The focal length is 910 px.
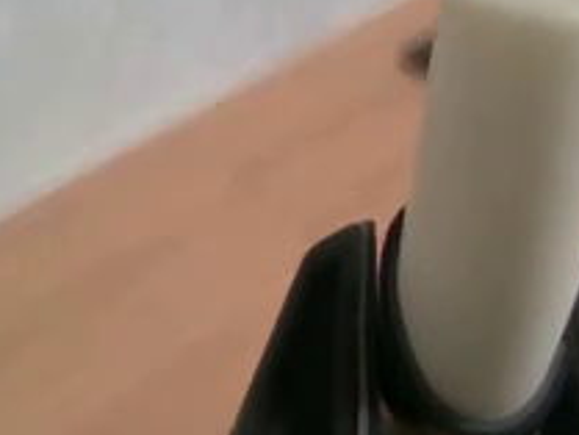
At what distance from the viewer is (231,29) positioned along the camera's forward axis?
0.794 meters

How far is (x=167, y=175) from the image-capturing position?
2.334 feet

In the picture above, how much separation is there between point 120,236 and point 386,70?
298mm

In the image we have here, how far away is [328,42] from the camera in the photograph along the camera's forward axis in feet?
2.829

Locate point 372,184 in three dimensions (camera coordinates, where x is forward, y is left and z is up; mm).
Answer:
(698, -66, 25)

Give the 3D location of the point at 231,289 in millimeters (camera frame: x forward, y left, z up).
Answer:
(618, 38, -50)

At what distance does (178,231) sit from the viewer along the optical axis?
662 mm

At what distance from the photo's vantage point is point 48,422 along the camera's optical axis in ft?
1.781

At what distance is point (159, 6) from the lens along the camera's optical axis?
732mm

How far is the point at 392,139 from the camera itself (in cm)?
73.9

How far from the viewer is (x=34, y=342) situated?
23.27 inches

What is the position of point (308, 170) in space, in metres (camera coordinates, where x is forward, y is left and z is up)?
(0.714, -0.017, 0.035)

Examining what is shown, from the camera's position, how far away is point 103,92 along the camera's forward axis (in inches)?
29.01
